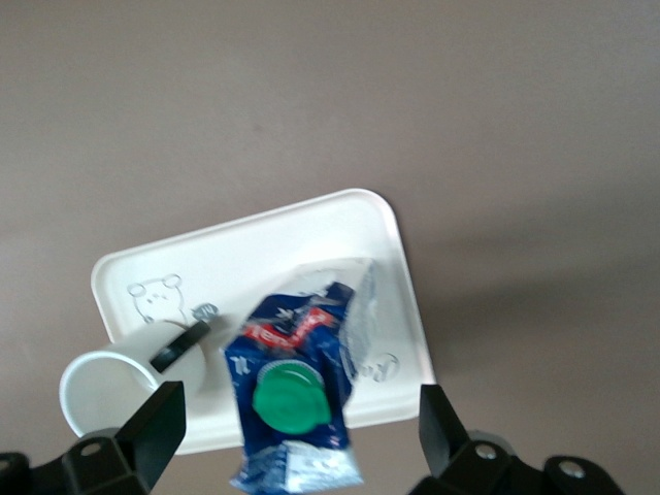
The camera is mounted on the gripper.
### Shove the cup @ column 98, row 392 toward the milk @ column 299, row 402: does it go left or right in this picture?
right

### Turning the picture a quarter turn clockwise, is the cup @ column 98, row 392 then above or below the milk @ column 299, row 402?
above

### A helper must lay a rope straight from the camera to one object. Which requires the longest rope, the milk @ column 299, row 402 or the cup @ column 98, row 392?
the cup

